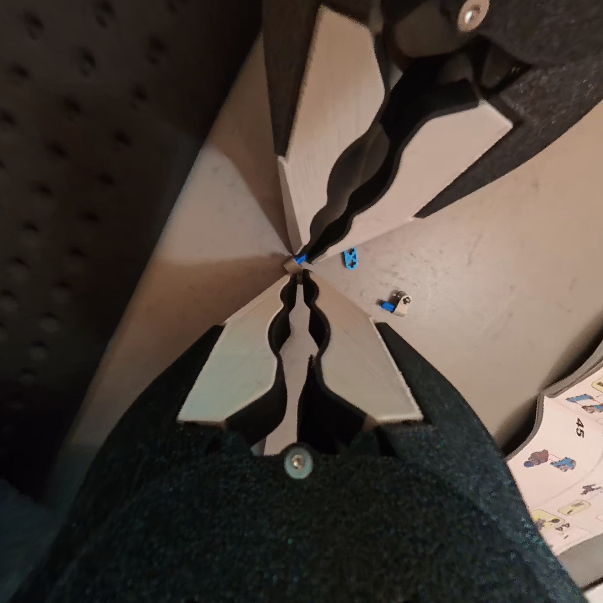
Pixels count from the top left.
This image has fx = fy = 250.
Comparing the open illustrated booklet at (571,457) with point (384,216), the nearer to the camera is point (384,216).
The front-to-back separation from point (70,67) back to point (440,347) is 6.4 cm.
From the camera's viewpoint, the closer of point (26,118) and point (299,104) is point (299,104).
